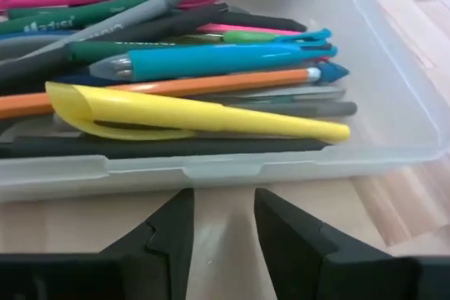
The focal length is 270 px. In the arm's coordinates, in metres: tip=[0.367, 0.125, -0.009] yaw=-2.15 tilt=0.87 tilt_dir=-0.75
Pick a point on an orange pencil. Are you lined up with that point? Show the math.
Orange pencil: pixel (4, 107)
Going straight down, the gripper lands at: (215, 210)
Error right in the image ~ -0.086 m
Error up in the image ~ 0.026 m
Image right, in the arm's axes = (cos(yaw), sin(yaw)) = (cos(-2.15), sin(-2.15)) = (-0.547, -0.837)
Image up, in the arm's axes = (-sin(yaw), cos(yaw)) = (0.837, -0.547)
Move = error right * image right + error up * image up = -0.086 * (-0.547, -0.837) + 0.026 * (0.837, -0.547) = (0.069, 0.058) m
New position = tip + move = (0.367, 0.125) + (0.069, 0.058) = (0.436, 0.183) m
Distance to move = sqrt(0.069**2 + 0.058**2) = 0.090 m
Lined up (within 0.02 m)? 0.090 >= 0.02, so no
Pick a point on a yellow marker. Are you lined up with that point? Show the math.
Yellow marker: pixel (84, 104)
Going straight down, the gripper lands at: (215, 210)
Error right in the image ~ -0.056 m
Error up in the image ~ 0.025 m
Image right, in the arm's axes = (cos(yaw), sin(yaw)) = (cos(-2.15), sin(-2.15)) = (-0.547, -0.837)
Image up, in the arm's axes = (-sin(yaw), cos(yaw)) = (0.837, -0.547)
Move = error right * image right + error up * image up = -0.056 * (-0.547, -0.837) + 0.025 * (0.837, -0.547) = (0.052, 0.033) m
New position = tip + move = (0.367, 0.125) + (0.052, 0.033) = (0.419, 0.158) m
Distance to move = sqrt(0.052**2 + 0.033**2) = 0.062 m
Lined up (within 0.02 m)? 0.062 >= 0.02, so no
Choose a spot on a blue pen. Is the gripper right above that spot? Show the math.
Blue pen: pixel (212, 59)
Going straight down, the gripper lands at: (215, 210)
Error right in the image ~ -0.008 m
Error up in the image ~ 0.060 m
Image right, in the arm's axes = (cos(yaw), sin(yaw)) = (cos(-2.15), sin(-2.15)) = (-0.547, -0.837)
Image up, in the arm's axes = (-sin(yaw), cos(yaw)) = (0.837, -0.547)
Move = error right * image right + error up * image up = -0.008 * (-0.547, -0.837) + 0.060 * (0.837, -0.547) = (0.055, -0.026) m
New position = tip + move = (0.367, 0.125) + (0.055, -0.026) = (0.422, 0.099) m
Distance to move = sqrt(0.055**2 + (-0.026)**2) = 0.061 m
Lined up (within 0.02 m)? 0.061 >= 0.02, so no
